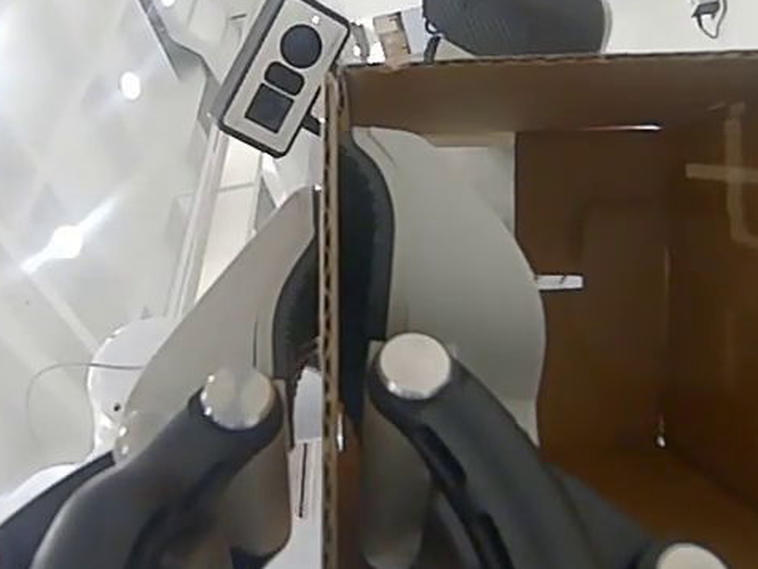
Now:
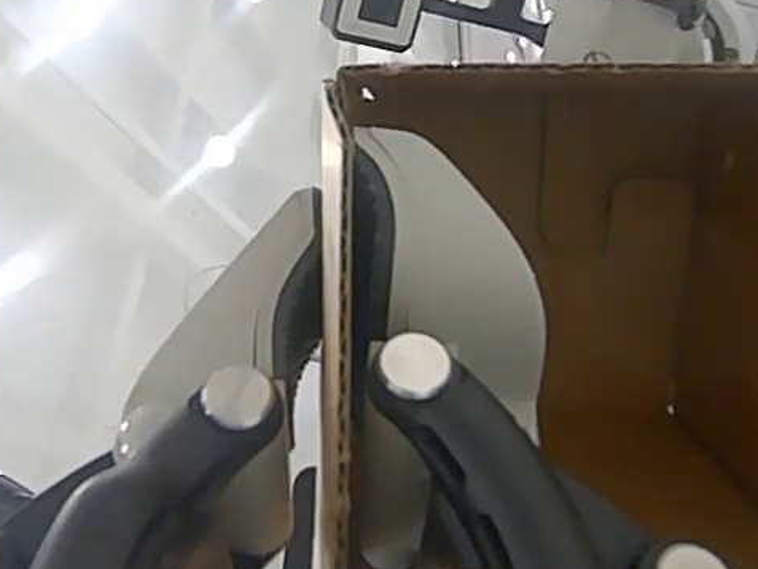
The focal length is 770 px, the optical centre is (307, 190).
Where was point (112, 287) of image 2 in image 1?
out of view
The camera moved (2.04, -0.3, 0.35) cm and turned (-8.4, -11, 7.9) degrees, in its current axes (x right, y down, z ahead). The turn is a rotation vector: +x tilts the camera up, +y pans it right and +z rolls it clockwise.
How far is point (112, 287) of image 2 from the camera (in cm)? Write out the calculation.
In image 1: out of view, so can't triangulate
Estimated depth ≈ 482.5 cm
